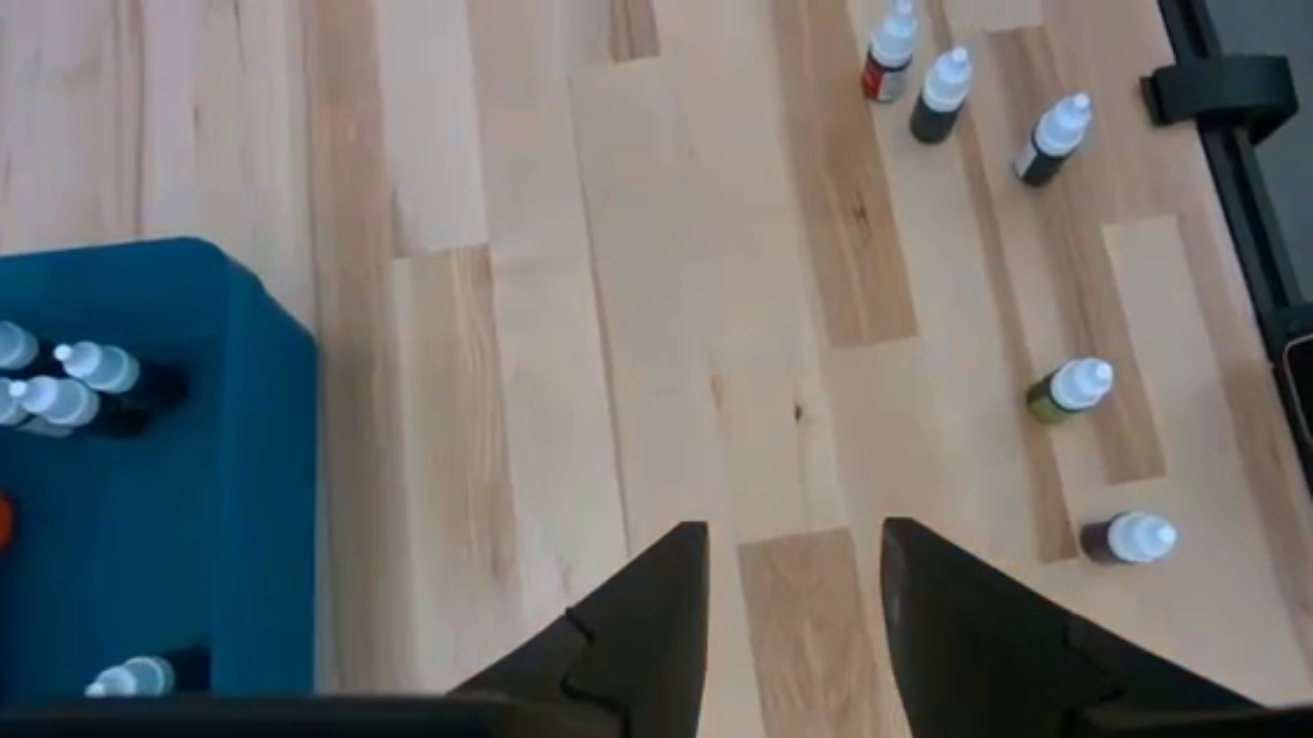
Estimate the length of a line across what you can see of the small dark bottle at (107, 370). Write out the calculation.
Actual span ≈ 5.1 cm
Opposite edges: (54, 351), (183, 398)
Span in pixels = √((183 − 54)² + (398 − 351)²) = 137 px
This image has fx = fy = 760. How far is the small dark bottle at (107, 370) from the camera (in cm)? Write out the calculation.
Distance = focal length × actual span ÷ span in pixels = 760 × 5.1 ÷ 137 = 28.3 cm
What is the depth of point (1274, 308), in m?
0.32
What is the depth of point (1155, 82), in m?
0.33
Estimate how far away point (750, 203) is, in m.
0.33
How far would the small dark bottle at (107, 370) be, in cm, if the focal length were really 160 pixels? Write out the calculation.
Distance = focal length × actual span ÷ span in pixels = 160 × 5.1 ÷ 137 = 6.0 cm
